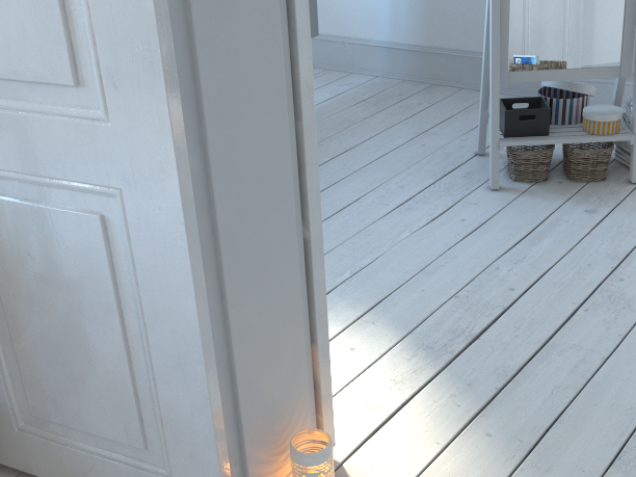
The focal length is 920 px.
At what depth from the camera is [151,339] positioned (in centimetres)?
168

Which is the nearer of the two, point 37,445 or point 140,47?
point 140,47

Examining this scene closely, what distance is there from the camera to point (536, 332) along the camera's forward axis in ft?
8.30

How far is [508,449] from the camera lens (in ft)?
6.80

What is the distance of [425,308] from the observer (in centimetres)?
268

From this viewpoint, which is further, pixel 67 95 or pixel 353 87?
pixel 353 87

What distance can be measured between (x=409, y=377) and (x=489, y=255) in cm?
75

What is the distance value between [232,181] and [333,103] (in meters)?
3.01

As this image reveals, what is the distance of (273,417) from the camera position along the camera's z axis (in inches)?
73.2

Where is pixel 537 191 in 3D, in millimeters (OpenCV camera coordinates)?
(812, -171, 3422)

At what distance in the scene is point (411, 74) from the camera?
484cm

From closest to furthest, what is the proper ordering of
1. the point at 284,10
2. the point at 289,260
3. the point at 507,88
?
the point at 284,10 → the point at 289,260 → the point at 507,88

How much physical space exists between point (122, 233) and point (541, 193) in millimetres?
2140

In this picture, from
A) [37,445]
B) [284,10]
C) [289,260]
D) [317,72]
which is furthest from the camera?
[317,72]

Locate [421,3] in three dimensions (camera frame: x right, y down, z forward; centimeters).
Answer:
(51, -116, 468)

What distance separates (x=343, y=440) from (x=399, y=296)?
71 cm

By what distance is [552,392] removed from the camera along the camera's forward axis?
7.45ft

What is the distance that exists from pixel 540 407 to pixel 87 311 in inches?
44.2

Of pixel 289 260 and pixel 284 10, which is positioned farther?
pixel 289 260

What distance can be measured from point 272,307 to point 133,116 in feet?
1.59

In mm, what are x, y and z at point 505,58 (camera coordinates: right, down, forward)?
(681, -649, 3403)

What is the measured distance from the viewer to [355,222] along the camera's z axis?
327 cm

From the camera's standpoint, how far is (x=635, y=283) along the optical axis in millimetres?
2753
